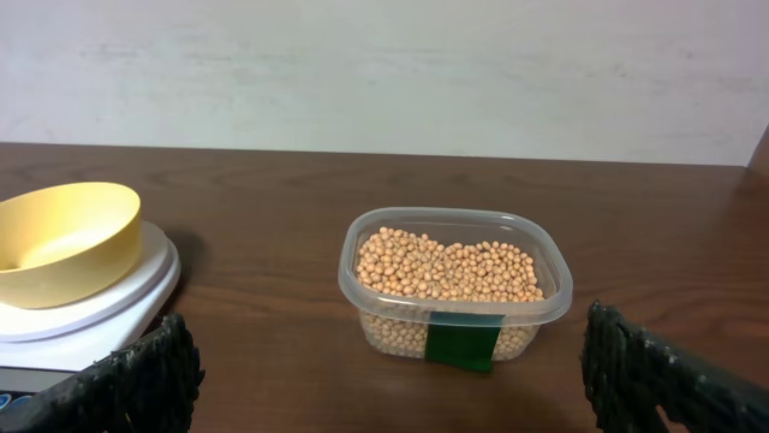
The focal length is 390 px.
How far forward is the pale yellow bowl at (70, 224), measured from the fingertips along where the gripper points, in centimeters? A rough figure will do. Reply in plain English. The along-axis distance from the fingertips to the pale yellow bowl at (70, 224) works out to 23 centimeters.
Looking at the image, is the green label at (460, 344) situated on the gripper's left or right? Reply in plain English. Relative to my fingers, the green label at (460, 344) is on my right.
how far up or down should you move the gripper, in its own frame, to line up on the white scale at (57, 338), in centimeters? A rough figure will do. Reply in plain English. For the arm to point straight at the white scale at (57, 338), its up/down shift in gripper coordinates is 12 centimeters down.
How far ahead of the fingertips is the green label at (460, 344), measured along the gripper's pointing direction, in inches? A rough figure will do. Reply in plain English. Depth-wise, along the approach, the green label at (460, 344) lies in front of the fingers by 5 inches.
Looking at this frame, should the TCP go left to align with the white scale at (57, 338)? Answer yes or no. Yes.
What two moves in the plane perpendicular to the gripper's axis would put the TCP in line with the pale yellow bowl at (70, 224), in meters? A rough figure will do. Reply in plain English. Aligning the claw with the pale yellow bowl at (70, 224) in the gripper's own frame takes 0.27 meters to the left and 0.08 meters down.
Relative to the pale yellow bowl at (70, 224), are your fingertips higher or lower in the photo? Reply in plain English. In the photo, the fingertips appear lower than the pale yellow bowl at (70, 224).
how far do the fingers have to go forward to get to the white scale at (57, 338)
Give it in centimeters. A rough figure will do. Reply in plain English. The remaining forward travel before the fingers are even with the white scale at (57, 338) is 14 centimeters.
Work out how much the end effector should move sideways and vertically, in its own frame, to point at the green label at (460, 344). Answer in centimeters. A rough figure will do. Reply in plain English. Aligning the claw with the green label at (460, 344) in the tool frame takes 5 centimeters to the right and 12 centimeters down.
